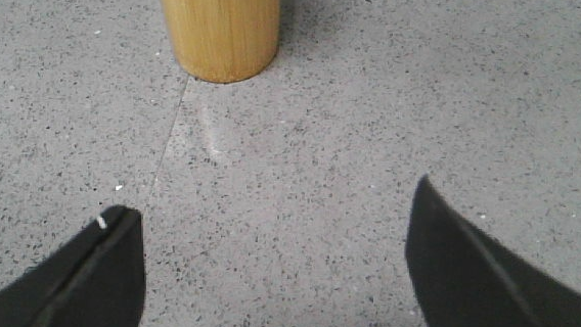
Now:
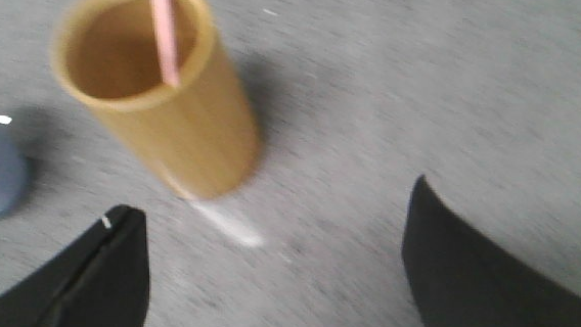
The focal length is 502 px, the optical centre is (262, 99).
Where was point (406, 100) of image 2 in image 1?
[418, 34]
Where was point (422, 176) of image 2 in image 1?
[429, 88]
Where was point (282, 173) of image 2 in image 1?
[296, 73]
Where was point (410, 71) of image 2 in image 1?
[425, 12]
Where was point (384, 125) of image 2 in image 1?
[395, 50]
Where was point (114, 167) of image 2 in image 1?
[132, 42]
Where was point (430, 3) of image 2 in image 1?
out of view
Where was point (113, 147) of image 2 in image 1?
[133, 26]
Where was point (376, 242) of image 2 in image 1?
[377, 140]
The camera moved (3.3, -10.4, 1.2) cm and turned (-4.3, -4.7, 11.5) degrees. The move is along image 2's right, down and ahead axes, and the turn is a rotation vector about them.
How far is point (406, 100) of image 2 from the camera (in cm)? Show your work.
In image 1: (418, 34)
Lens distortion: small
Corrected for the turn = (418, 34) rotated by (4.3, 4.7, -11.5) degrees = (446, -43)
Parallax in y = -43 − 100 = -143 px
Pixels from centre = -43 − 99 = -142 px
Depth = (focal length × move down − pixels from centre × move ahead) / parallax = (502 × (-10.4) − (-142) × 1.2) / (-143) = (-5220.8 − (-170.4)) / (-143) = -5050.4 / (-143) = 35.3 cm
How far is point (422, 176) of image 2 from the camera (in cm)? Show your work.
In image 1: (429, 88)
Lens distortion: small
Corrected for the turn = (429, 88) rotated by (4.3, 4.7, -11.5) degrees = (468, 11)
Parallax in y = 11 − 176 = -165 px
Pixels from centre = 11 − 99 = -88 px
Depth = (focal length × move down − pixels from centre × move ahead) / parallax = (502 × (-10.4) − (-88) × 1.2) / (-165) = (-5220.8 − (-105.6)) / (-165) = -5115.2 / (-165) = 31.0 cm
